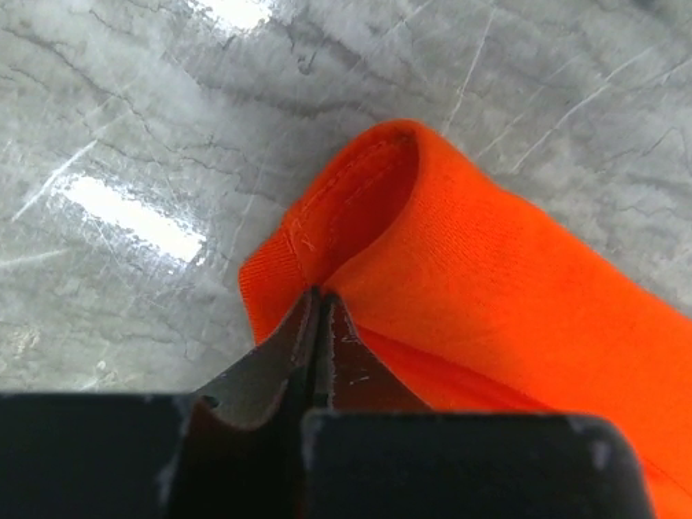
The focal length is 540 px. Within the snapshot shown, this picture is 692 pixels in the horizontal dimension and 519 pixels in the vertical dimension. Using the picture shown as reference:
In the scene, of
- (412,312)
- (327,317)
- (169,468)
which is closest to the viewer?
(169,468)

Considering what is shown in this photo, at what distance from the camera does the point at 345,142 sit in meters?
0.143

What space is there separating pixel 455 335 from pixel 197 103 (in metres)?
0.092

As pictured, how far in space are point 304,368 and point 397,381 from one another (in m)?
0.016

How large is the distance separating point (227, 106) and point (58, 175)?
0.155 ft

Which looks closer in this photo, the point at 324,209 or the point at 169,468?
the point at 169,468

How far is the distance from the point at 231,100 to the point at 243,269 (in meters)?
0.046

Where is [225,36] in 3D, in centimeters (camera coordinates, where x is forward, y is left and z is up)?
(13.1, 3.0, 5.5)

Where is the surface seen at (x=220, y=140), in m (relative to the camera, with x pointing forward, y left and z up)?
(0.140, 0.033, 0.031)

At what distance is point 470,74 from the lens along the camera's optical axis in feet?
0.464

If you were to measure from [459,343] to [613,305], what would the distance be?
4.7cm

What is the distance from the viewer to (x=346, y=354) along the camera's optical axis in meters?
0.100

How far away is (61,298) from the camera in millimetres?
149

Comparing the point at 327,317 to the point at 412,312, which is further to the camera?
the point at 412,312

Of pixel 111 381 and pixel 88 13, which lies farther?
pixel 111 381

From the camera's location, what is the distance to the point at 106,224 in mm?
143

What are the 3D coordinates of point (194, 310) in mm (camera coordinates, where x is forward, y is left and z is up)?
(154, 43, -15)

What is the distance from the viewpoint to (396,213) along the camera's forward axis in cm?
14.2

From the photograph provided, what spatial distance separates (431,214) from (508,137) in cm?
3.5

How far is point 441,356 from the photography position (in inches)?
6.02

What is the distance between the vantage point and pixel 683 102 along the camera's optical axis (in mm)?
151

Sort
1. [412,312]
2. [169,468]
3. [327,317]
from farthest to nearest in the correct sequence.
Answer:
[412,312] > [327,317] > [169,468]

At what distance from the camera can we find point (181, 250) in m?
0.148
